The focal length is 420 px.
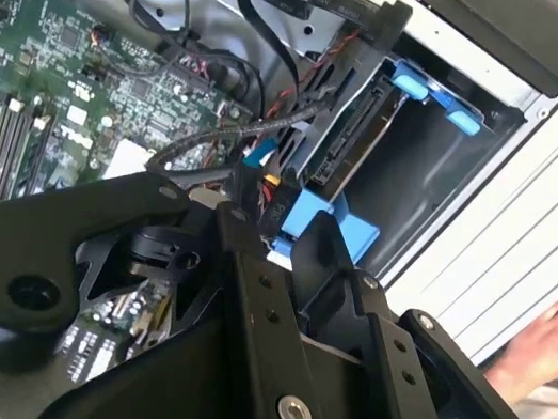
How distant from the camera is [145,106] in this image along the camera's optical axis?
335 mm

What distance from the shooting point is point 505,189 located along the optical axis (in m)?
0.38

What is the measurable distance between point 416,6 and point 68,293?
16.2cm

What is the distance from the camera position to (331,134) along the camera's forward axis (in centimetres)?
21.7

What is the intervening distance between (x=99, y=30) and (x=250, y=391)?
0.31 meters

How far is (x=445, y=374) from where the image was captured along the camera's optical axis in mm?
102

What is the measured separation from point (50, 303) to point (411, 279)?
0.41 meters

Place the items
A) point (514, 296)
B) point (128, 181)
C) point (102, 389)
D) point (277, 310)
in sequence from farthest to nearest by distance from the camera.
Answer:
point (514, 296), point (128, 181), point (277, 310), point (102, 389)

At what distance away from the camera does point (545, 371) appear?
57.4 cm

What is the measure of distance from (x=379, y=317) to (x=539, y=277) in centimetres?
41.6

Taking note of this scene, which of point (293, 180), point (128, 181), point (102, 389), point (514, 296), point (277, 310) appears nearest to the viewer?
point (102, 389)

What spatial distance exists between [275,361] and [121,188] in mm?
57

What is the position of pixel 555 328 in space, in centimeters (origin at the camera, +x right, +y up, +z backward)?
(37.4, -16.1, -57.3)

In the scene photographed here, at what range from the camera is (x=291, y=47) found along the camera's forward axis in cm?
24.1

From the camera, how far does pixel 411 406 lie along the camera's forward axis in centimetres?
7.8

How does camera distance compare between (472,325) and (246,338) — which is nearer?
(246,338)

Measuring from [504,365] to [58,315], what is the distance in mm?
657

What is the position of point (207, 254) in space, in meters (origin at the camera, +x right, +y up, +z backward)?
(-0.018, -0.012, -0.108)

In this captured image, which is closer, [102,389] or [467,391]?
[102,389]

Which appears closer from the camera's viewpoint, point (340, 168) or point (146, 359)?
point (146, 359)

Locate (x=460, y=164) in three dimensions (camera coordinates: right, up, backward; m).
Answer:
(0.095, 0.024, -0.224)

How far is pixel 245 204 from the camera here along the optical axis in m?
0.13

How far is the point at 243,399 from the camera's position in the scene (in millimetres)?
66
